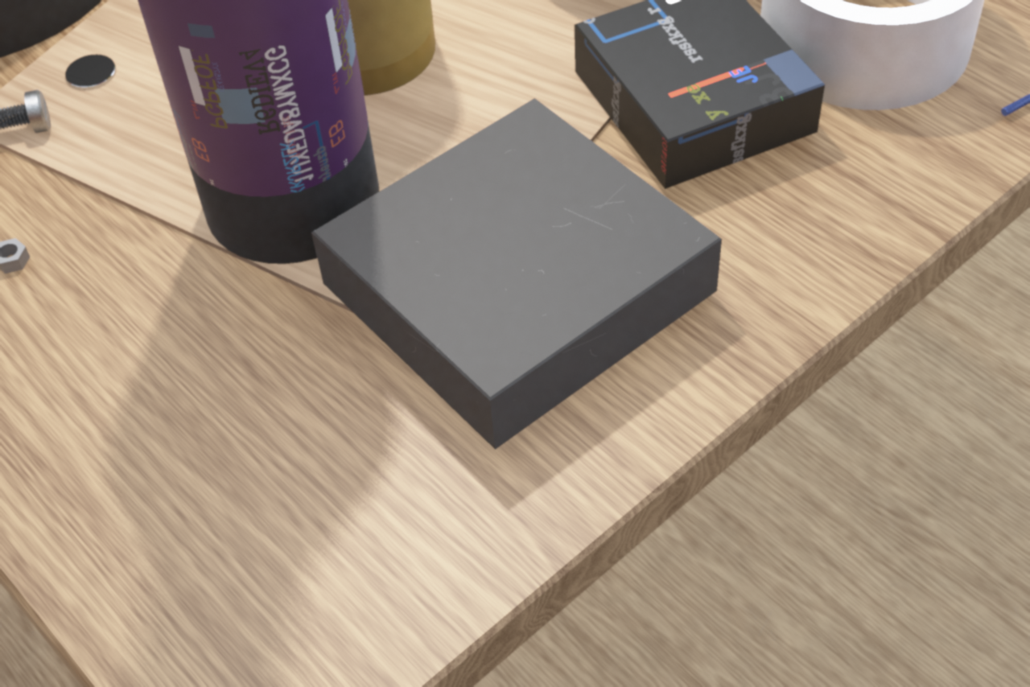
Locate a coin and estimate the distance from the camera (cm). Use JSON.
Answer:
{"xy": [90, 71], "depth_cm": 67.9}

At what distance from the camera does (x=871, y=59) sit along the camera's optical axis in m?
0.622

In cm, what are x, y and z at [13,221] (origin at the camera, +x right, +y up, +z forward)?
(-21.9, 5.3, 62.5)

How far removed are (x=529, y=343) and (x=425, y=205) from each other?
3.28 inches

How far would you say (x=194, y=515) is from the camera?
0.525 meters

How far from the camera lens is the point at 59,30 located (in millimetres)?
706

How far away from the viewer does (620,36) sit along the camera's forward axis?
0.635 m

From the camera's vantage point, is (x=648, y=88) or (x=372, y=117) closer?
(x=648, y=88)

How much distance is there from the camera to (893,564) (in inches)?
56.04

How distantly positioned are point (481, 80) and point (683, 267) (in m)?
0.171

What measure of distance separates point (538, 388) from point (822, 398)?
1080 millimetres

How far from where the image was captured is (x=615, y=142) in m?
0.638

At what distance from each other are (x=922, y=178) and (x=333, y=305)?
257mm

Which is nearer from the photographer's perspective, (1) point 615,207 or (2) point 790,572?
(1) point 615,207

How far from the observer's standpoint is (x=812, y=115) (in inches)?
24.44

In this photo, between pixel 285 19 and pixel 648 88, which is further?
pixel 648 88

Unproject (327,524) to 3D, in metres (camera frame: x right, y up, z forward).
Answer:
(-0.068, -0.066, 0.520)

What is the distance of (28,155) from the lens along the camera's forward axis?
64.7cm

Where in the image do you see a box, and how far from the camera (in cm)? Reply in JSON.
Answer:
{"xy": [517, 268], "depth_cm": 54.7}
